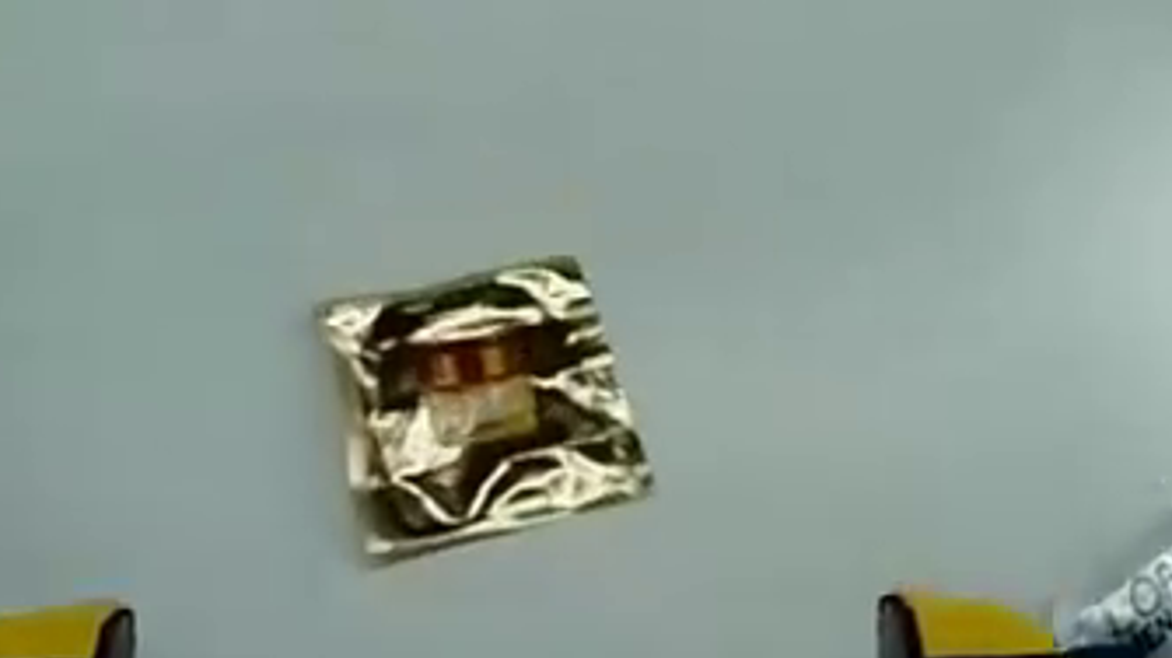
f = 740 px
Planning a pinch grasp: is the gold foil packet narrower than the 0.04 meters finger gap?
No.
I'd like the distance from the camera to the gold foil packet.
Looks like 0.169 meters.
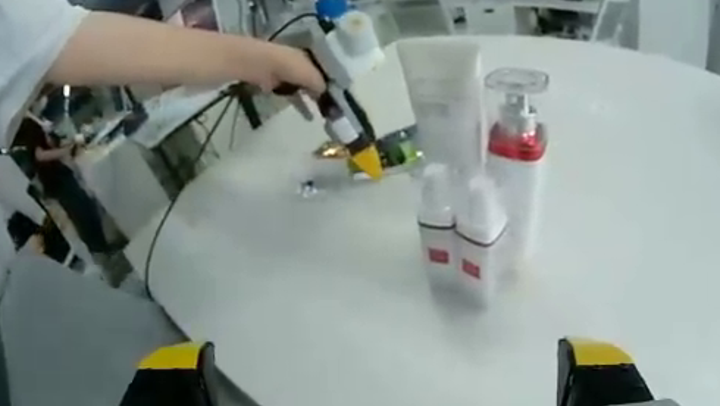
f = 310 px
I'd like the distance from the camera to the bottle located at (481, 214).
Looks like 0.178 meters.
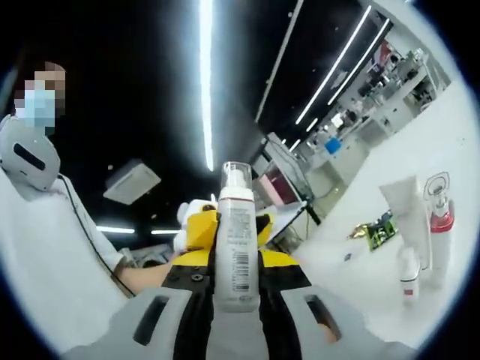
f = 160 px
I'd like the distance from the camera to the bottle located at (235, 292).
Looks like 0.078 meters.
